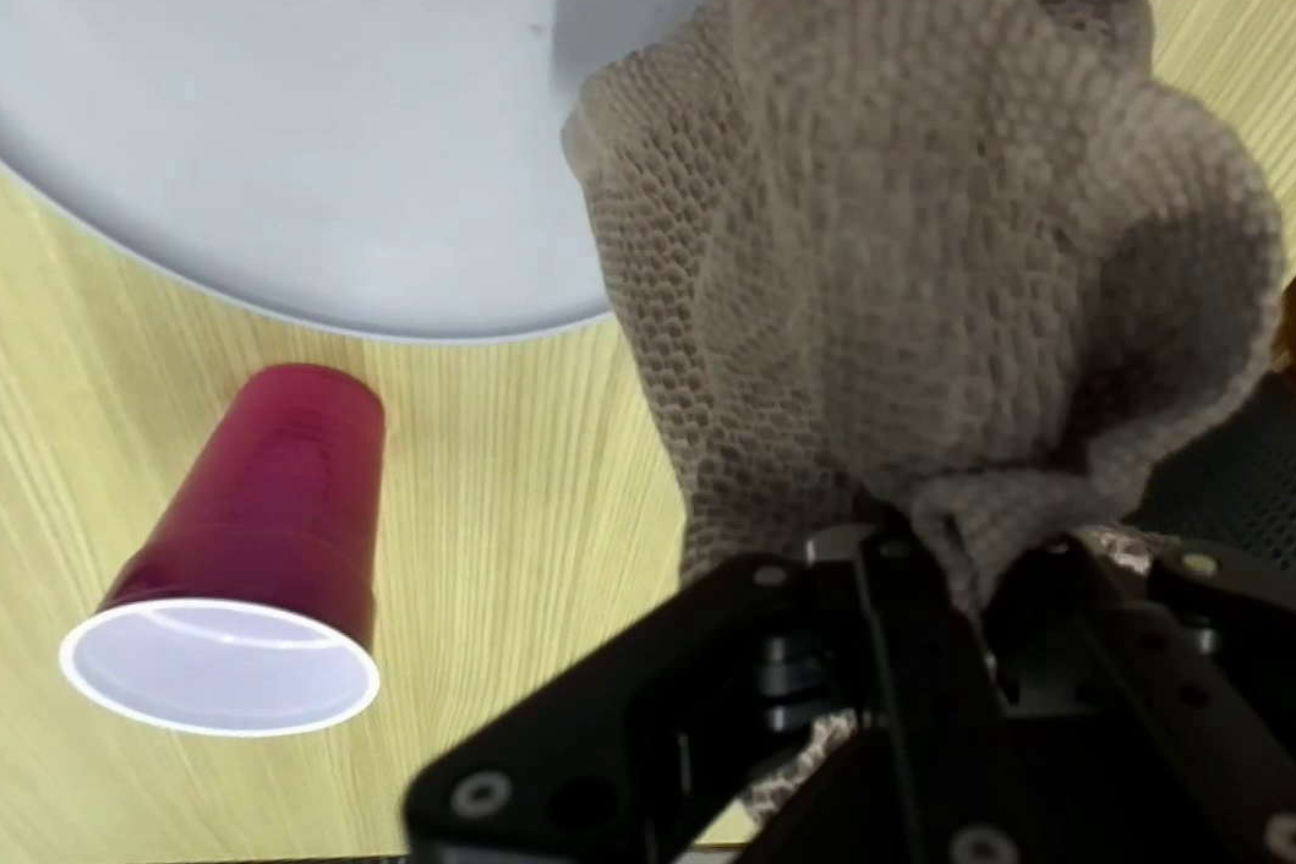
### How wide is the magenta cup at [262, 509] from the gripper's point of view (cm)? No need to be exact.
In reality, the magenta cup at [262, 509] is 9 cm wide.

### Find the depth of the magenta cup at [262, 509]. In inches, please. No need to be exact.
The magenta cup at [262, 509] appears at a camera distance of 12 in.

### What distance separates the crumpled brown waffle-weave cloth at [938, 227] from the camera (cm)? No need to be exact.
The range from the camera to the crumpled brown waffle-weave cloth at [938, 227] is 13 cm.

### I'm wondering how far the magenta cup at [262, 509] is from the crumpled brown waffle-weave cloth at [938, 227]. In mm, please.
The segment joining the crumpled brown waffle-weave cloth at [938, 227] and the magenta cup at [262, 509] has a length of 262 mm.

